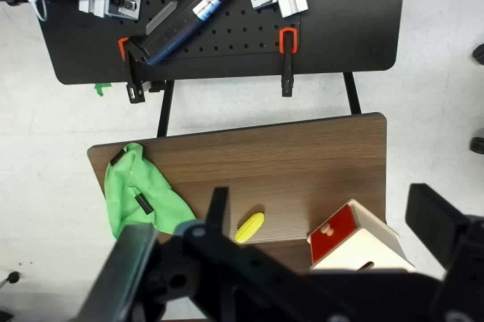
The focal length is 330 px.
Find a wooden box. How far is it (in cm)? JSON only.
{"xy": [356, 251], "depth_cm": 57.3}
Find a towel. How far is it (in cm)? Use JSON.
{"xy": [160, 185], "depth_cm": 70.5}
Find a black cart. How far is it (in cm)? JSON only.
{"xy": [350, 40], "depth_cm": 54.6}
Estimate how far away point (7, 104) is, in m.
1.396
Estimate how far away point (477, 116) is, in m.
1.238
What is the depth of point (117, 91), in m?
1.336
